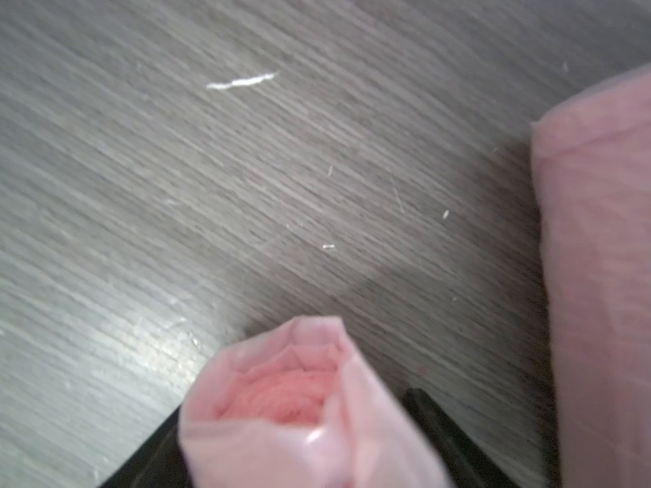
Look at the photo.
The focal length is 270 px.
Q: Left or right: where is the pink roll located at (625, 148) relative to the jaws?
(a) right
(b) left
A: (a)
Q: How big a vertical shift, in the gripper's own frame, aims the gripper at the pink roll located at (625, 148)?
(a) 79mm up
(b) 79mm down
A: (a)
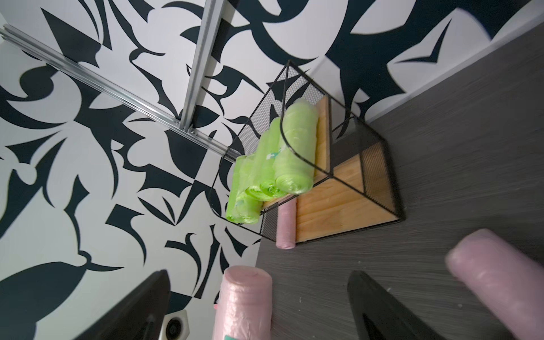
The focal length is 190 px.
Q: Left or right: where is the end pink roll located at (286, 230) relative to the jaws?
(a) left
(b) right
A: (b)
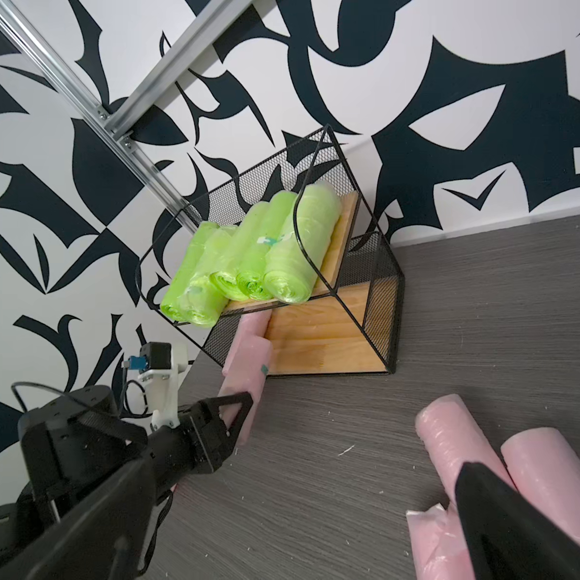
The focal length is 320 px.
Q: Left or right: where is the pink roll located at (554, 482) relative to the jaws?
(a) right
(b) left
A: (a)
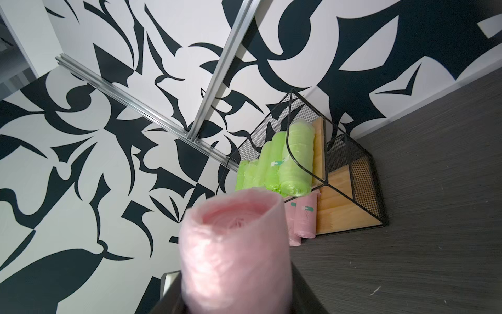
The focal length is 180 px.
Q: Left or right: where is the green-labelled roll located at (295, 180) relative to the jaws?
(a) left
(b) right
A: (b)
